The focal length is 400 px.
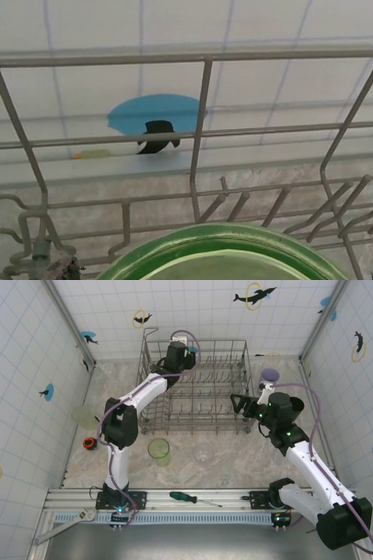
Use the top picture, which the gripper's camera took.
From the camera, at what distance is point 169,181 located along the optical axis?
1.233 feet

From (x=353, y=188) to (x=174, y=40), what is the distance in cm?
21.3

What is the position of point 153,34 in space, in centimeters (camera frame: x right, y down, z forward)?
(-2.4, -7.8, 30.2)

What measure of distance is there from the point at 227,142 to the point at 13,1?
0.738 ft

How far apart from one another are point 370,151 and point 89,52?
292 mm

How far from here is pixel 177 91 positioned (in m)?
0.350

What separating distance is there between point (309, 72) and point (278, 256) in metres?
0.293

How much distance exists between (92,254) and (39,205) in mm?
61

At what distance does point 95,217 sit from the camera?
34.0cm

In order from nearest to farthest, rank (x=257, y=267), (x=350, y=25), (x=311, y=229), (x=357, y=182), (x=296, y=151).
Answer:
(x=257, y=267)
(x=350, y=25)
(x=311, y=229)
(x=357, y=182)
(x=296, y=151)

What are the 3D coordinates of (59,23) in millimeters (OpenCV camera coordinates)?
(-88, -81, 285)

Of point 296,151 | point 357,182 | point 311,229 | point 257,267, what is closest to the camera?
point 257,267

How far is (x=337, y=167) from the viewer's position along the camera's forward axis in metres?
0.385

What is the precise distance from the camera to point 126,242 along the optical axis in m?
0.323

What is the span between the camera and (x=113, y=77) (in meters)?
0.330

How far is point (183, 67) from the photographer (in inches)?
13.02

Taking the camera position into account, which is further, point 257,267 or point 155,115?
point 155,115

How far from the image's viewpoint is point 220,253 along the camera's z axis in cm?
8.8

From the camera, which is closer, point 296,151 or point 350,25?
point 350,25

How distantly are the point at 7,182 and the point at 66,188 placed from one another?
50 millimetres

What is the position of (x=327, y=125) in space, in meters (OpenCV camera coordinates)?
(0.142, -0.014, 0.393)

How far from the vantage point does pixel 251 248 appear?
0.087 metres

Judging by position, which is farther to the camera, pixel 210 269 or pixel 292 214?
pixel 292 214
